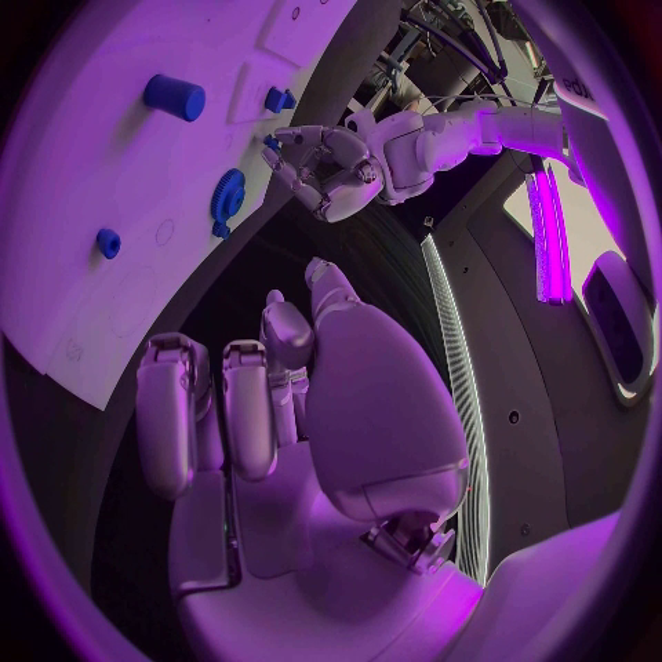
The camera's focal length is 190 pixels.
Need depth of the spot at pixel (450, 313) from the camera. 218.0 centimeters
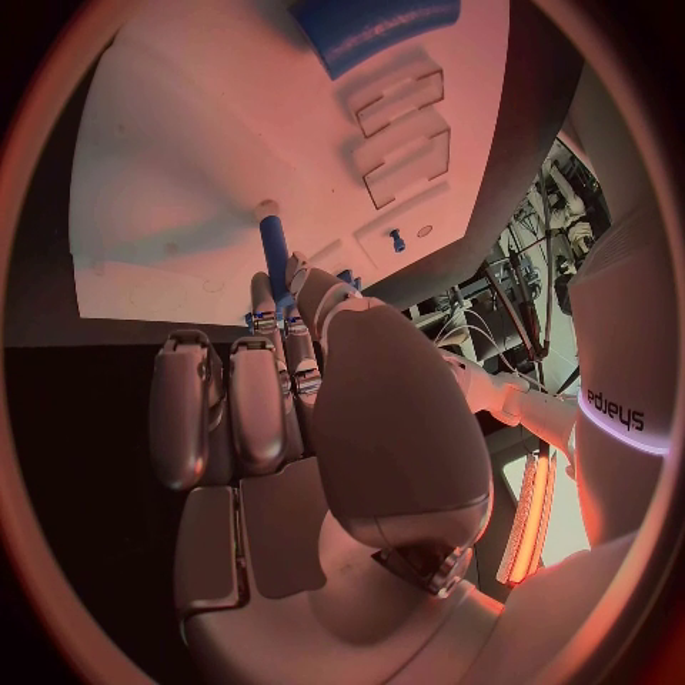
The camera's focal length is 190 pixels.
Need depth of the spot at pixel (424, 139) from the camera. 9.2 centimeters
